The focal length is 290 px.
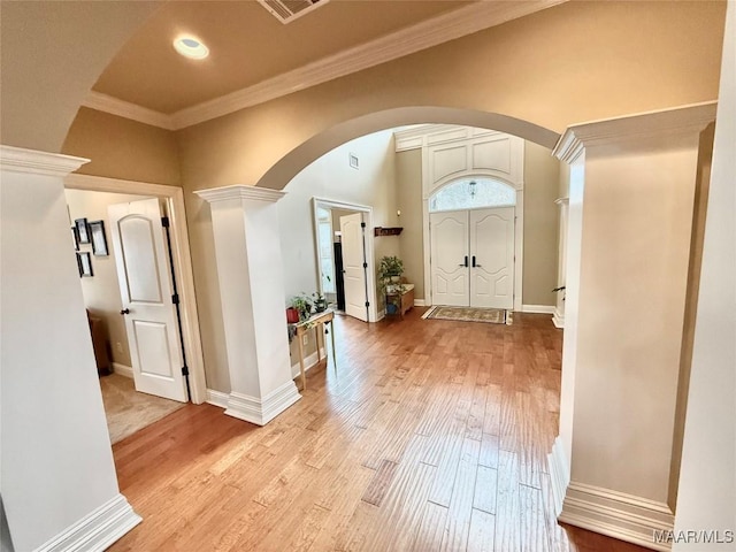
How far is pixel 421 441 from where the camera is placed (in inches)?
86.5

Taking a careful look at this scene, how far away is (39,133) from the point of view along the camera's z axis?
125cm

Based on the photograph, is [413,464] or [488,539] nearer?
[488,539]

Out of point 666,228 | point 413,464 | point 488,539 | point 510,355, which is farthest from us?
point 510,355

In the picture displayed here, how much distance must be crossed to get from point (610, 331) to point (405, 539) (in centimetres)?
145

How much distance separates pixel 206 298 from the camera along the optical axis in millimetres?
2721

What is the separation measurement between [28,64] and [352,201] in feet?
12.4

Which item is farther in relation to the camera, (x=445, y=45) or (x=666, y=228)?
(x=445, y=45)

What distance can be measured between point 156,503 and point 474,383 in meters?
2.71

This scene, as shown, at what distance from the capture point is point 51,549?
1353mm

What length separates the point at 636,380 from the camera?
1357 millimetres

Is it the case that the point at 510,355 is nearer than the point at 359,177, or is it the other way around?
the point at 510,355

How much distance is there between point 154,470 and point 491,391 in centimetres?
282

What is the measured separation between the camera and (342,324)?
532cm

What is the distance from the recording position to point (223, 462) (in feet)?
6.79

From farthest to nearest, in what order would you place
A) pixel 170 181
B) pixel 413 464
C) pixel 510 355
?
pixel 510 355
pixel 170 181
pixel 413 464

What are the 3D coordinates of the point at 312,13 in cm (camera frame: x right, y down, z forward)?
(-29, -135, 149)

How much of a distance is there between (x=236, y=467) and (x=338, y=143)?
8.20 ft

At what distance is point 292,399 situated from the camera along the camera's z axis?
2789 mm

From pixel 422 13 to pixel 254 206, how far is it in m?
1.72

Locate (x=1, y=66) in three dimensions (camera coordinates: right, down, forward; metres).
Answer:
(-1.29, -0.74, 1.02)

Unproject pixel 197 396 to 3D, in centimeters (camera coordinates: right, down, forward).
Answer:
(-167, 118, 284)

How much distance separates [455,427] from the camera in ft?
7.67
